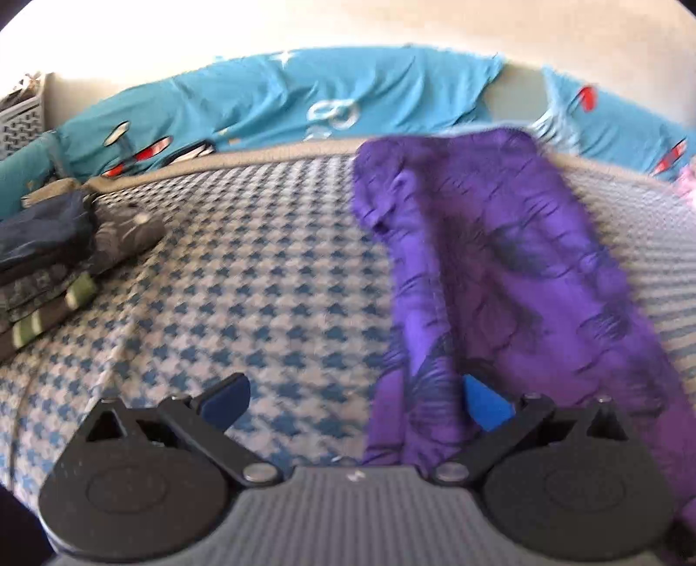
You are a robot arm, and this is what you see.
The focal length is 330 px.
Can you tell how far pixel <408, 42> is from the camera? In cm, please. Approx. 42.6 cm
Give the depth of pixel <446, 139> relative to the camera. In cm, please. Approx. 36.1 cm
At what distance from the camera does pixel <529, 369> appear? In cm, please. Approx. 16.2 cm
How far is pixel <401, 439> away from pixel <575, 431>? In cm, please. Approx. 7.8 cm
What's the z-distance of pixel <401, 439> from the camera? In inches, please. Approx. 5.1 in
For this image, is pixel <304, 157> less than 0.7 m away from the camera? Yep
